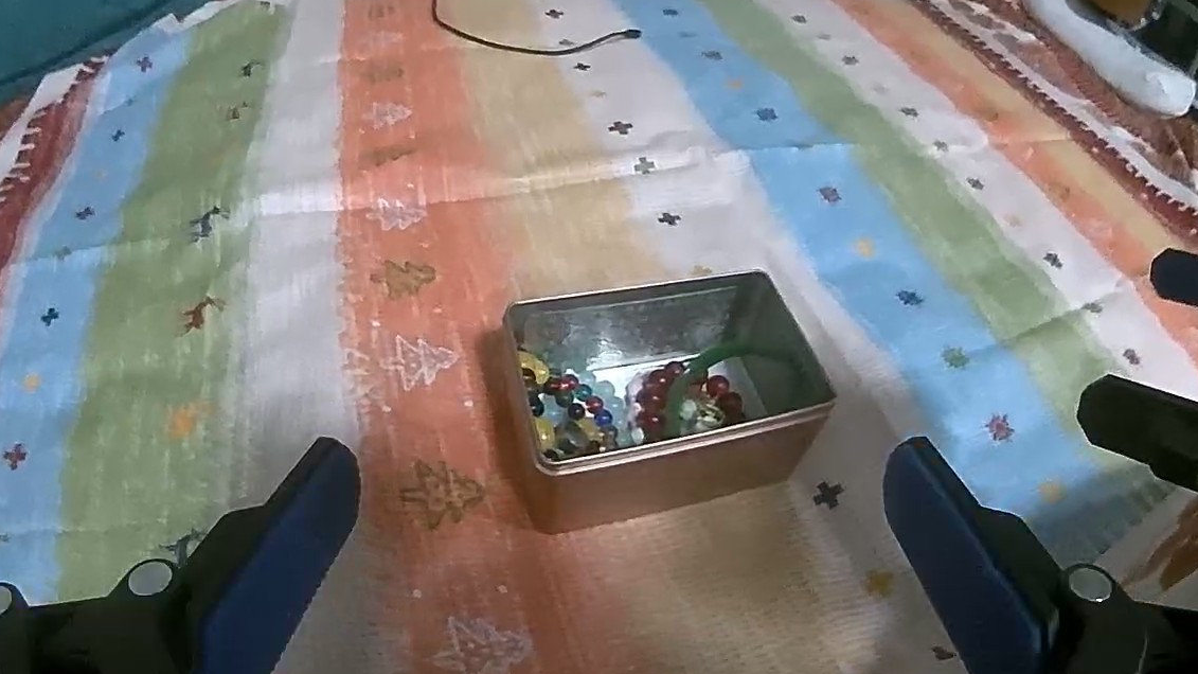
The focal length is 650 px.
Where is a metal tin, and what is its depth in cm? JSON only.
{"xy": [611, 334], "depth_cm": 33.9}
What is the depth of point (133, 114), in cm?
48.3
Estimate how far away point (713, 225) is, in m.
0.463
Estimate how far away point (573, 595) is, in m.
0.264
